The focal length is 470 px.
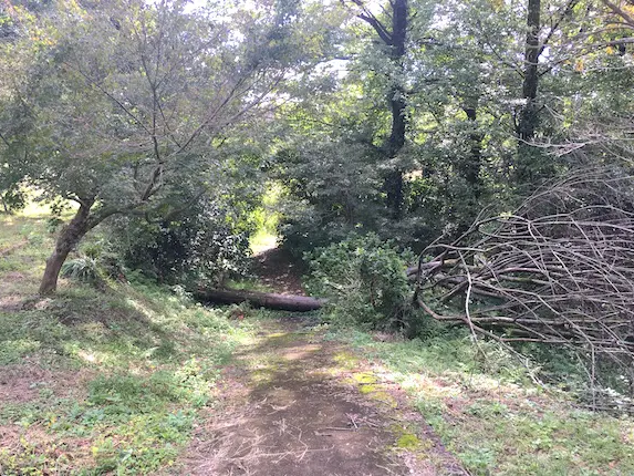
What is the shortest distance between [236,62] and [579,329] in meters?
5.22

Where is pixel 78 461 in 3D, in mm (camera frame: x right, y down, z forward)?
(-1749, 1632, 3423)

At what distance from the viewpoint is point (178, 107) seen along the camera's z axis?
5.81 meters

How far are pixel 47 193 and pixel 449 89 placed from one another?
10106 mm

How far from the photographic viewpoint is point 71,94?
19.1ft

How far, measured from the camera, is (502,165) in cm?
1213

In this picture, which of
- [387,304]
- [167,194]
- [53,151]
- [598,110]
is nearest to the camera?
[53,151]

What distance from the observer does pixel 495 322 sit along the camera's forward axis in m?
6.83

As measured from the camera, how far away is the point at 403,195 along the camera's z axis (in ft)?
51.7

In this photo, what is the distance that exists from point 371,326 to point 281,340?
5.44 feet

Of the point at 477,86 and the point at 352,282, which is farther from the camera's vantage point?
the point at 477,86

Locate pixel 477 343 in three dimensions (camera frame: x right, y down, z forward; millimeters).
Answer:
(1958, 1290, 5738)

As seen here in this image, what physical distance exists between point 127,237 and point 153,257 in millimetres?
2113

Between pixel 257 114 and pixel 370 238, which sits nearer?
pixel 257 114

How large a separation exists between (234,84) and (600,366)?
19.4ft

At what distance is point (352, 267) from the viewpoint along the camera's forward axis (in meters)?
8.87

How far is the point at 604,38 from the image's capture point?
10.2m

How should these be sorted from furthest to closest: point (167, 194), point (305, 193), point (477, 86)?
point (305, 193) → point (477, 86) → point (167, 194)

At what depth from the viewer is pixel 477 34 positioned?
38.9 ft

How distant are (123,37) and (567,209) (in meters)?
7.72

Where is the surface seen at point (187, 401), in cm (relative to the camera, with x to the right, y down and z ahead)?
(-138, 174, 499)

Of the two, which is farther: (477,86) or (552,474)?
(477,86)

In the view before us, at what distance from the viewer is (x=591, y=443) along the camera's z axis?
3.78 m
